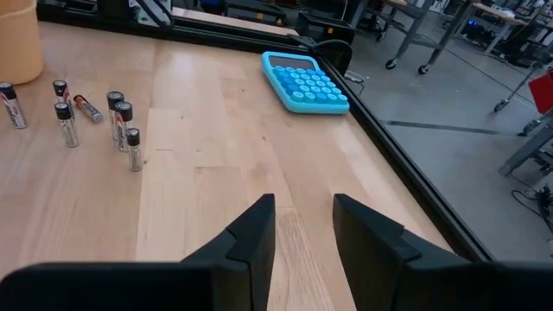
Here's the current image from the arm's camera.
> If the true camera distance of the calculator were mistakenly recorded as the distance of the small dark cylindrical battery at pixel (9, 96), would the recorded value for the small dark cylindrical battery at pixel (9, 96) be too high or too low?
Too high
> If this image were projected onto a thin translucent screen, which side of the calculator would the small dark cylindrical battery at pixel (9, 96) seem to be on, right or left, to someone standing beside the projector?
Left
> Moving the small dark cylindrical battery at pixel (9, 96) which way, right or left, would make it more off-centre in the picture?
Left
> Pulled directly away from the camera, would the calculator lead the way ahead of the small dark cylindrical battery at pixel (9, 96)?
Yes
